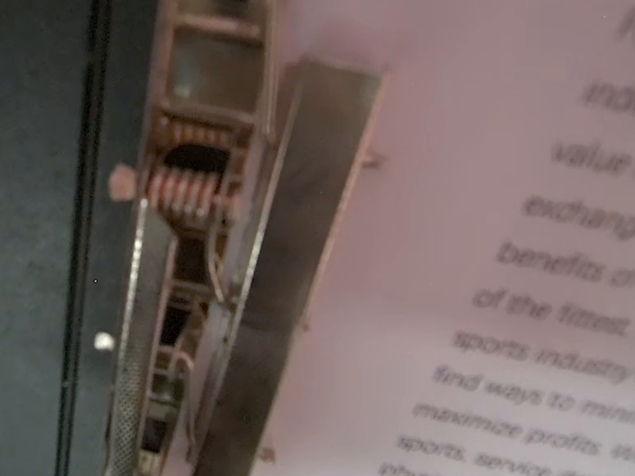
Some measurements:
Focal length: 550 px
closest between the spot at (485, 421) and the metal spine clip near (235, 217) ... metal spine clip near (235, 217)
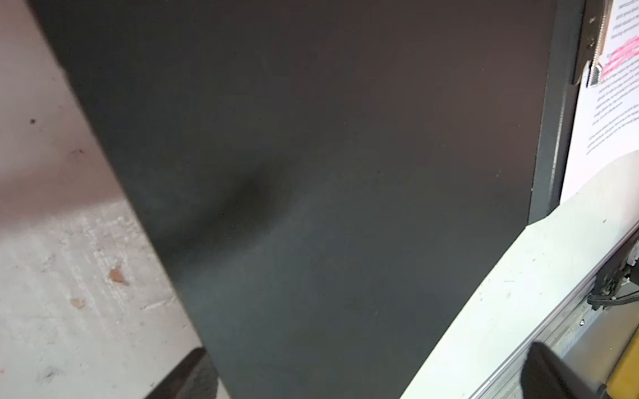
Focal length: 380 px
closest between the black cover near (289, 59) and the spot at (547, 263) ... black cover near (289, 59)
